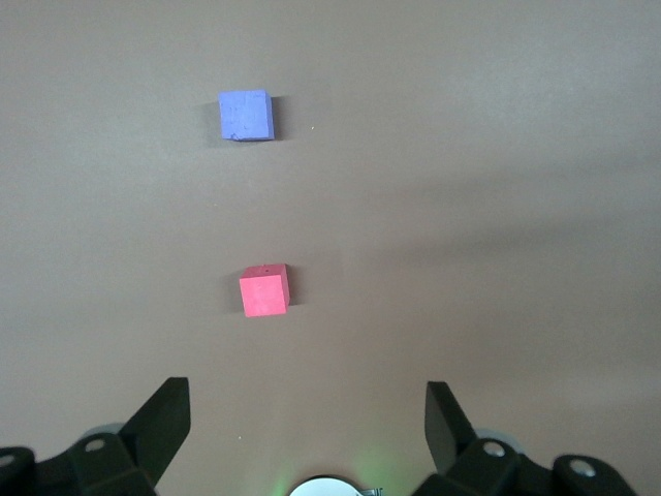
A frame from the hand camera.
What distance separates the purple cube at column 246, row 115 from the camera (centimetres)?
51.5 centimetres
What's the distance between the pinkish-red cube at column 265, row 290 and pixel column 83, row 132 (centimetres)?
34.8 centimetres
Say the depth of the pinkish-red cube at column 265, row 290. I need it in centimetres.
57.1 centimetres
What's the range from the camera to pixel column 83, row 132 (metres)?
0.571 metres
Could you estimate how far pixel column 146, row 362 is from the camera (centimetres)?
65.8 centimetres
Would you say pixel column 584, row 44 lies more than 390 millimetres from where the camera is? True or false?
true
